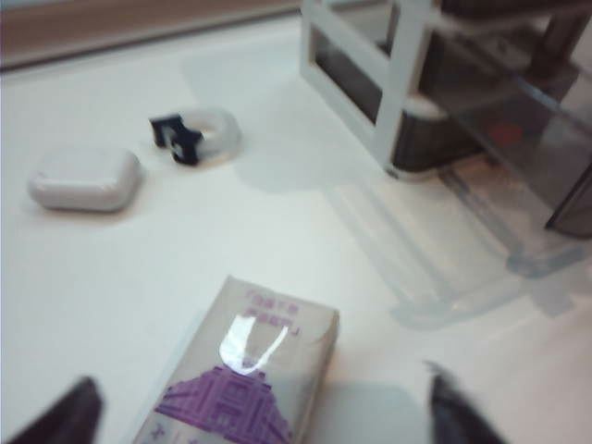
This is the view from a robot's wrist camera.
After a 470 mm push forward along its pointing axis, is the end effector still shy of the black-and-white clip located at (192, 138)? no
Does the black-and-white clip located at (192, 138) lie left or right of the jaws? left
How far apart are the fingertips and the small white oval case located at (84, 178)? approximately 195 mm
